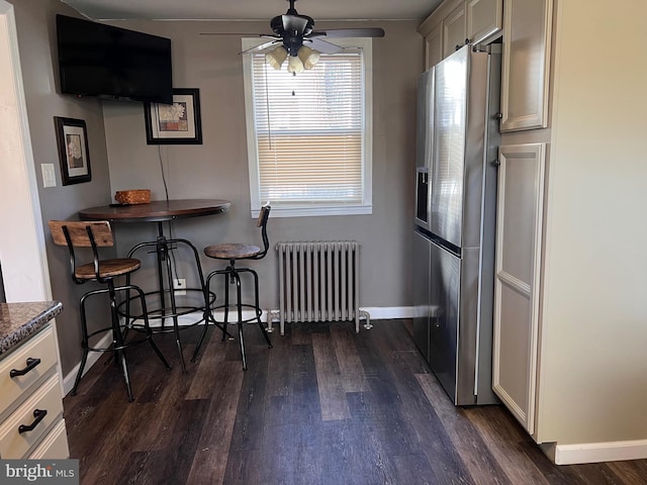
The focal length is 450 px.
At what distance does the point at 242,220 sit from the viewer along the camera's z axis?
143 inches

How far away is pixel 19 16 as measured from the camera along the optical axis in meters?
2.30

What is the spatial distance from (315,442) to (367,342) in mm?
1268

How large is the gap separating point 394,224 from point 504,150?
1.66 metres

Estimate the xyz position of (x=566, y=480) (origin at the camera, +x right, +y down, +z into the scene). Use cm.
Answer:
(102, 100, 189)

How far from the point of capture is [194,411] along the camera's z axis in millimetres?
2463

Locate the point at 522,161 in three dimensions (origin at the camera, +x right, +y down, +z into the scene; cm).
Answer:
(87, -35, 196)

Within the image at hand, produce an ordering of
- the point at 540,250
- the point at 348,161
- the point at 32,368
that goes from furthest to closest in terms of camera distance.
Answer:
the point at 348,161, the point at 540,250, the point at 32,368

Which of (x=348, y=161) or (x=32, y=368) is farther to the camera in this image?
(x=348, y=161)

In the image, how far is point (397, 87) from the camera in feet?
11.6

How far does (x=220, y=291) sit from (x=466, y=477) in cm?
239

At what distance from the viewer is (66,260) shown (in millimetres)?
2701

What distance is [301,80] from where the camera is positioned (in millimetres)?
3482

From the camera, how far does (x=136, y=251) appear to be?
357cm

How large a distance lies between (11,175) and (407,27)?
112 inches

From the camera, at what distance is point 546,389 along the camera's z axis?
1.94m

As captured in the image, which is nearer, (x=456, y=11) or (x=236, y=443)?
(x=236, y=443)

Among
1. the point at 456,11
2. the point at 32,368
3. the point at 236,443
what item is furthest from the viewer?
the point at 456,11

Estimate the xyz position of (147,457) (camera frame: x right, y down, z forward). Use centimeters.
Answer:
(-82, 100, 209)

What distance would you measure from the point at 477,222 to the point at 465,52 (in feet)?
2.68

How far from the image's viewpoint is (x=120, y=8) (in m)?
3.07

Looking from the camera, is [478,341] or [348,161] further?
[348,161]

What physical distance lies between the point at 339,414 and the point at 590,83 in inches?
75.8
